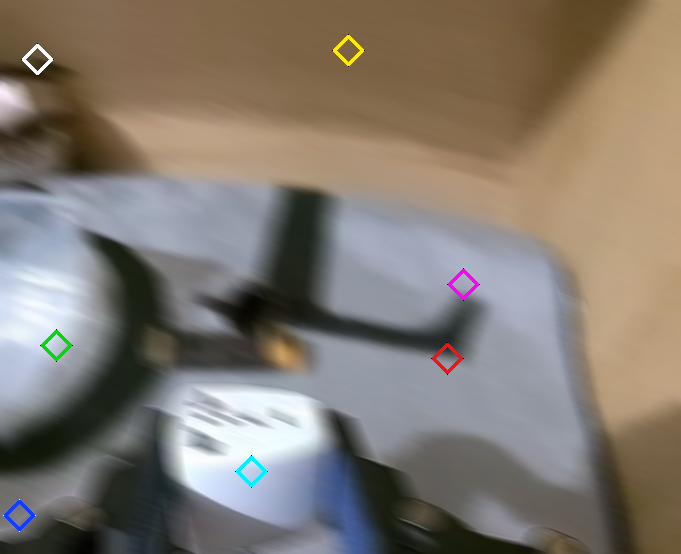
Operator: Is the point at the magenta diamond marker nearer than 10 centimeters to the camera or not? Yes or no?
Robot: No
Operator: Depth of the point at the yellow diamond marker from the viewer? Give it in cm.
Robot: The camera depth at the point at the yellow diamond marker is 35.5 centimeters.
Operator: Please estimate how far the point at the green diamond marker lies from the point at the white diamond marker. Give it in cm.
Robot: The direct distance between the point at the green diamond marker and the point at the white diamond marker works out to 30.3 centimeters.
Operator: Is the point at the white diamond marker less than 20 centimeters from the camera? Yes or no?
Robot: No
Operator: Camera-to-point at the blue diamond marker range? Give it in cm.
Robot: The point at the blue diamond marker is at a depth of 15.1 centimeters.
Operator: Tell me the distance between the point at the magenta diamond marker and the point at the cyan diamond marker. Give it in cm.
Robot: The point at the magenta diamond marker and the point at the cyan diamond marker are 24.9 centimeters apart.
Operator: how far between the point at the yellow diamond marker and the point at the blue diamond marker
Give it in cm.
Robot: The actual distance between the point at the yellow diamond marker and the point at the blue diamond marker is close to 39.2 centimeters.
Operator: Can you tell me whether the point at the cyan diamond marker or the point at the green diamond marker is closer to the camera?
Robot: Depth-wise, of the point at the cyan diamond marker and the point at the green diamond marker, the nearer is the point at the cyan diamond marker.
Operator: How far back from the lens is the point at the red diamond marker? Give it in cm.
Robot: The point at the red diamond marker is at a depth of 27.0 centimeters.
